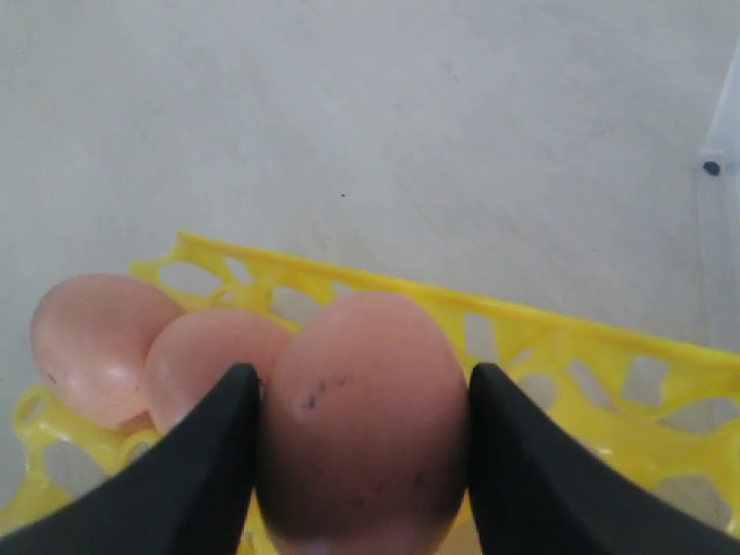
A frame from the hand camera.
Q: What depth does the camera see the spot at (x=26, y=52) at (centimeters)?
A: 41
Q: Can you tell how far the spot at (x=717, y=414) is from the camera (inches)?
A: 7
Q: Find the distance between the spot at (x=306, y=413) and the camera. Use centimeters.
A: 10
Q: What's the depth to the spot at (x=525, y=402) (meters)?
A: 0.10
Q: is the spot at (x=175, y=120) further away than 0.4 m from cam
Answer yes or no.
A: No
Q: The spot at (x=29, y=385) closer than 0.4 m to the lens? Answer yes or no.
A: Yes
